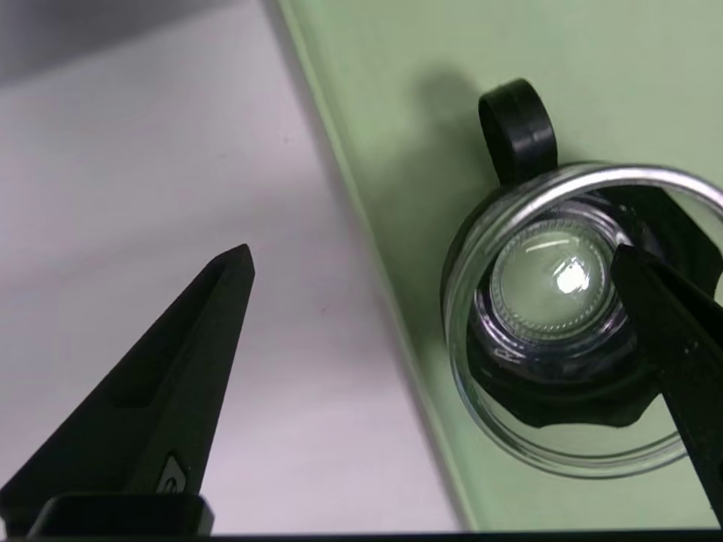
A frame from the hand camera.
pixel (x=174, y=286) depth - 17 cm
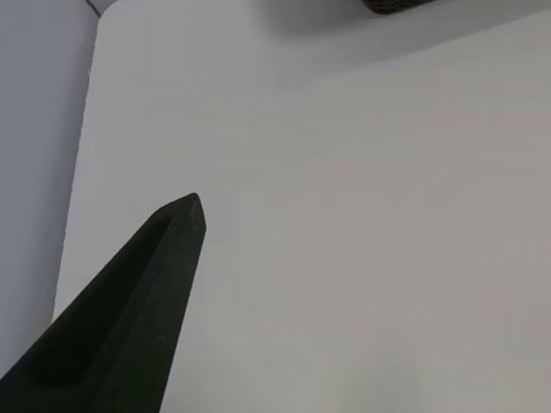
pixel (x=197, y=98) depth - 48 cm
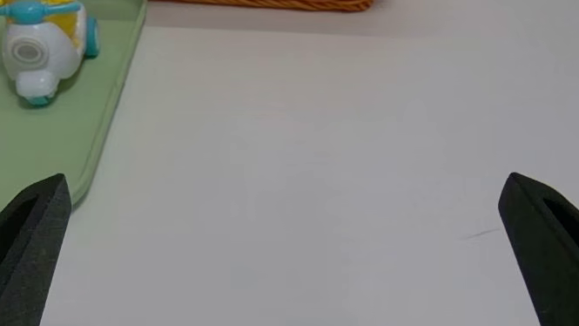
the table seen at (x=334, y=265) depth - 25 cm
